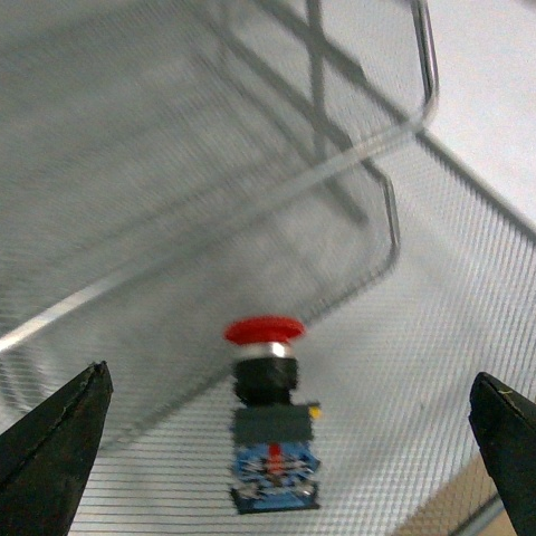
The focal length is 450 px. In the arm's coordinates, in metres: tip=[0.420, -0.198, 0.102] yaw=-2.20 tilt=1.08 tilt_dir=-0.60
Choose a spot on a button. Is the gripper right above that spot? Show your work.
Button: at (270, 429)
Spot straight below the gripper: (271, 443)
Error right in the picture ≈ 0.000 m
Error up in the picture ≈ 0.005 m
Picture right, in the arm's axes = (cos(yaw), sin(yaw)) = (cos(-2.20), sin(-2.20)) = (-0.589, -0.808)
Picture up, in the arm's axes = (-sin(yaw), cos(yaw)) = (0.808, -0.589)
Move = error right × picture right + error up × picture up = 0.000 × (-0.589, -0.808) + 0.005 × (0.808, -0.589) = (0.004, -0.003) m
Goal = tip + move = (0.420, -0.198) + (0.004, -0.003) = (0.424, -0.201) m
Length of the move = √(0.004² + (-0.003)²) = 0.005 m
Lined up (within 0.02 m)? 0.005 < 0.02, so yes
